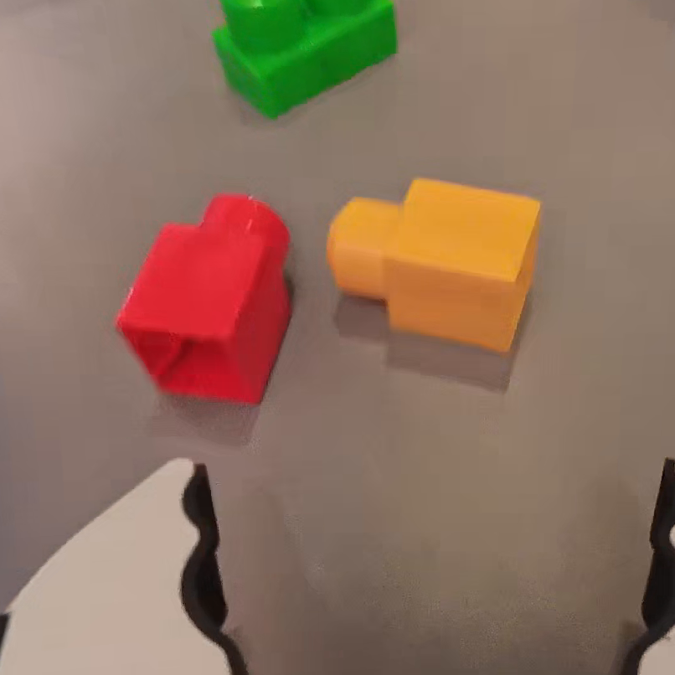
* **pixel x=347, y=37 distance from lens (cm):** 29.1
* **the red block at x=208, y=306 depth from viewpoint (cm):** 19.2
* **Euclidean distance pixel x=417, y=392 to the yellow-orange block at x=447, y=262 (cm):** 3.8
